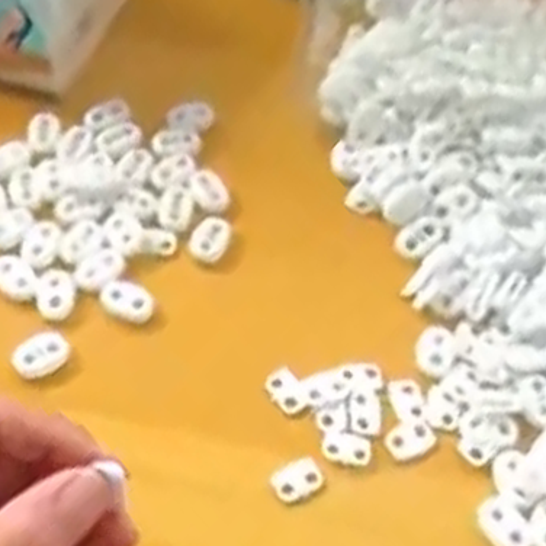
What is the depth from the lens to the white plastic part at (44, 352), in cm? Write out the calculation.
Opposite edges: (16, 372), (66, 339)
True size across the view ~ 2.4 cm
Size in the image = sqrt((66 - 16)**2 + (372 - 339)**2) = 60 px
Focal length ~ 1030 px
Depth = focal length * true size / size in the image = 1030 * 2.4 / 60 = 41.2 cm
